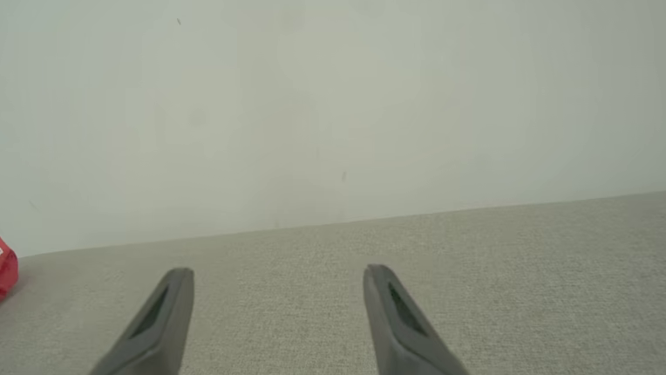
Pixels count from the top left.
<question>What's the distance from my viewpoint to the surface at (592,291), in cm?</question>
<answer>28.0 cm</answer>
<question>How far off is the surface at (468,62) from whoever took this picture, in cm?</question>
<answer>57.7 cm</answer>
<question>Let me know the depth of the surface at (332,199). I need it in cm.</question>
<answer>66.0 cm</answer>
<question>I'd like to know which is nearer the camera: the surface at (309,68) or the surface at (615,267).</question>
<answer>The surface at (615,267)</answer>
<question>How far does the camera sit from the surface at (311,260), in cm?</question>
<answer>38.3 cm</answer>
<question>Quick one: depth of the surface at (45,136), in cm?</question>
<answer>71.2 cm</answer>
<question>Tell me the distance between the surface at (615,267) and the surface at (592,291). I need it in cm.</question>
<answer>3.5 cm</answer>
